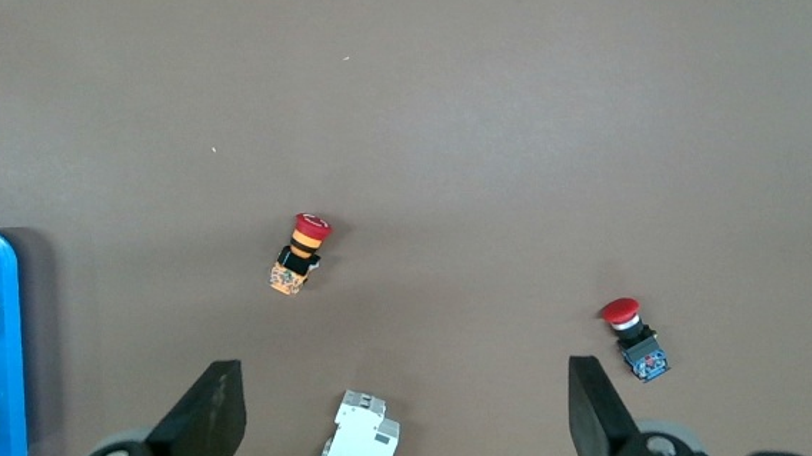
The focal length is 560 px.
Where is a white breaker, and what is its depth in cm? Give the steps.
Position in the image: (358, 438)
Edge pixels: (335, 431), (394, 454)
Apparent size = √((394 − 335)² + (454 − 431)²) = 63 px
True size ≈ 6.2 cm
Depth = focal length × true size / apparent size = 560 × 6.2 / 63 = 55.1 cm
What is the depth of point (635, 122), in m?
0.583
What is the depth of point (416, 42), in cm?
57.9
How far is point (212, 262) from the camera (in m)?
0.573
